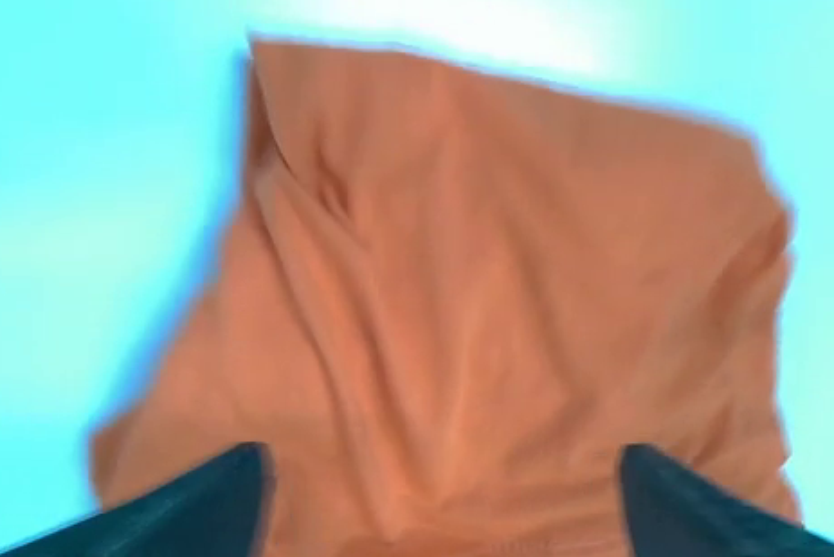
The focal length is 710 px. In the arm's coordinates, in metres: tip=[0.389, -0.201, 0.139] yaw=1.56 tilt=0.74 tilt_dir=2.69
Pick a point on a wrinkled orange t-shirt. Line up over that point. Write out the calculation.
Wrinkled orange t-shirt: pixel (485, 283)
Going straight down, the gripper lands at: (345, 363)
Error right in the image ≈ 0.054 m
Error up in the image ≈ 0.024 m
Image right, in the arm's axes = (cos(yaw), sin(yaw)) = (cos(1.56), sin(1.56)) = (0.011, 1.000)
Image up, in the arm's axes = (-sin(yaw), cos(yaw)) = (-1.000, 0.011)
Move = error right · image right + error up · image up = 0.054 · (0.011, 1.000) + 0.024 · (-1.000, 0.011) = (-0.023, 0.054) m
Goal = tip + move = (0.389, -0.201) + (-0.023, 0.054) = (0.366, -0.147) m
Length of the move = √((-0.023)² + 0.054²) = 0.059 m
Lined up before moving (within 0.02 m)? 0.059 ≥ 0.02, so no
